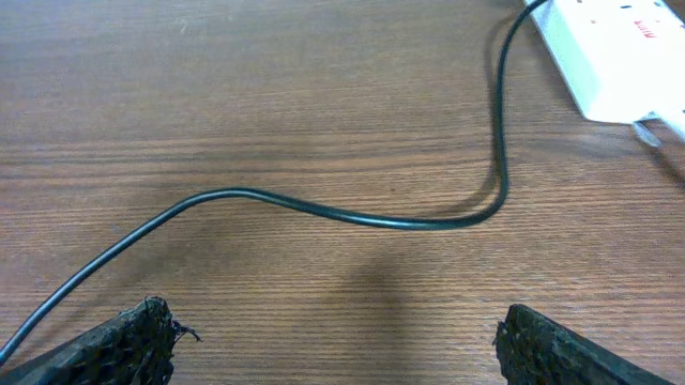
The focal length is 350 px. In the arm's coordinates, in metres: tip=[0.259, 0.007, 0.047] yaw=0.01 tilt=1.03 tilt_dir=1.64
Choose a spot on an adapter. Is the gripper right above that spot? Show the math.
Adapter: at (614, 39)
Going straight down, the gripper lands at: (352, 354)
Gap right in the image ≈ 0.153 m
Gap up in the image ≈ 0.156 m
Image right, in the arm's axes = (cos(yaw), sin(yaw)) = (cos(0.01), sin(0.01)) = (1.000, 0.010)
Image up, in the arm's axes = (-sin(yaw), cos(yaw)) = (-0.010, 1.000)
Move = gap right × image right + gap up × image up = 0.153 × (1.000, 0.010) + 0.156 × (-0.010, 1.000) = (0.151, 0.158) m
Target = tip + move = (0.259, 0.007) + (0.151, 0.158) = (0.410, 0.165) m
Distance to move = √(0.151² + 0.158²) = 0.219 m
Lined up (within 0.02 m)? 0.219 ≥ 0.02, so no
